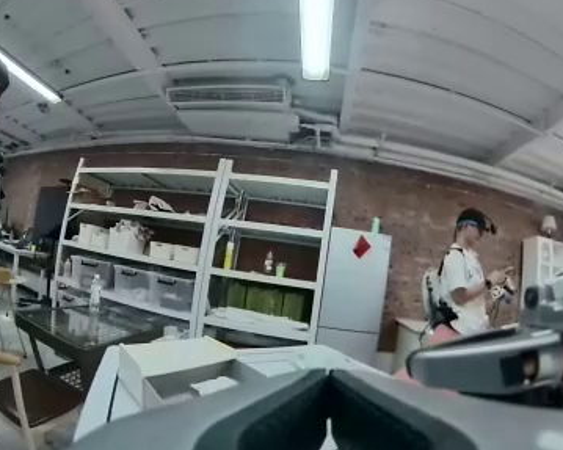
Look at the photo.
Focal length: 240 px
Quick one: depth of the spot at 188,176 (feet)?
7.6ft
Which one is farther, camera-wise: the box seen at 179,369 or the spot at 253,107?
The spot at 253,107
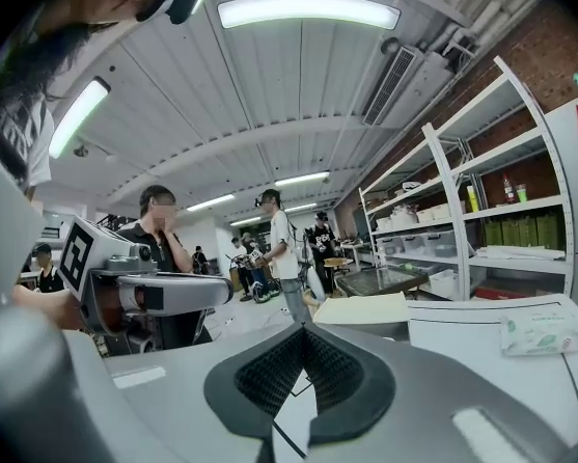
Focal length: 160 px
Quick one: depth of the box seen at 372,311 (feet)?
1.1ft
Which one is farther, camera-wise: the spot at 272,127 or the spot at 262,228?
The spot at 262,228
